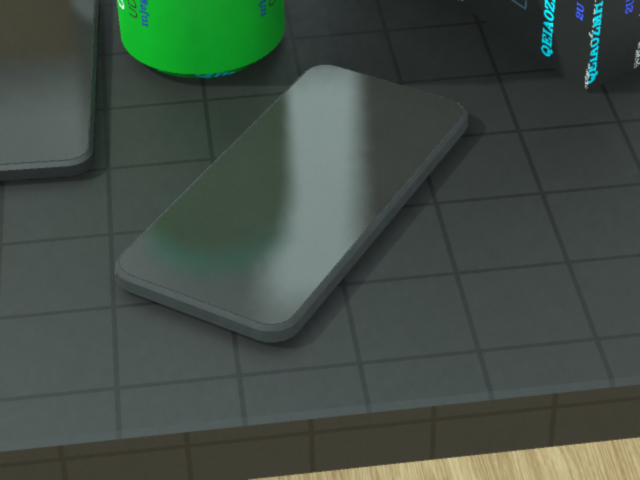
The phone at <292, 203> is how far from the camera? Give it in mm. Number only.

609

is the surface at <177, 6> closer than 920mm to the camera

Yes

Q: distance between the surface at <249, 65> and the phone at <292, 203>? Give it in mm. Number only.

104

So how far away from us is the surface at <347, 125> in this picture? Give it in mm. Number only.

647

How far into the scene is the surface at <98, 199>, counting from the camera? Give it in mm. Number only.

627

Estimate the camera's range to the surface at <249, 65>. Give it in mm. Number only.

692

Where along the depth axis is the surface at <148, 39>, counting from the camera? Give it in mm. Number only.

678

